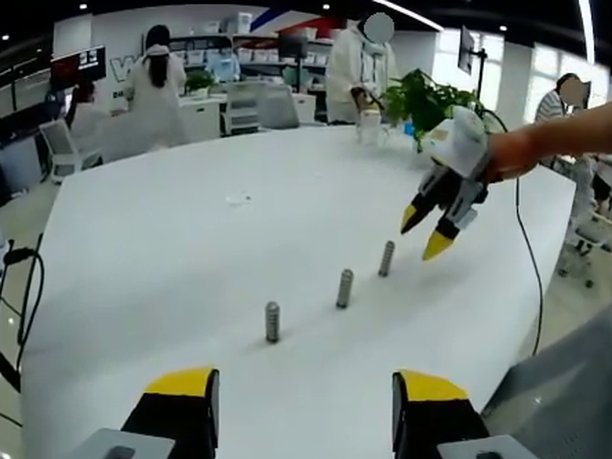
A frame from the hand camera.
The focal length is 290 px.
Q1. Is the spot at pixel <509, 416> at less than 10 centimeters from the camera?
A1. No

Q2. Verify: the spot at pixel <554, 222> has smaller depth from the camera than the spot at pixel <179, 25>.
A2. Yes

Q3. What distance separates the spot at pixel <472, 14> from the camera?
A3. 362 centimeters

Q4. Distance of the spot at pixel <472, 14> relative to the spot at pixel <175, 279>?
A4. 610 centimeters

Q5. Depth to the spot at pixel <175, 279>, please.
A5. 40 centimeters

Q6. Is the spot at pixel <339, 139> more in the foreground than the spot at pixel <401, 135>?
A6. Yes

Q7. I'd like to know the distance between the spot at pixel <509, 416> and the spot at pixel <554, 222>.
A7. 73 centimeters

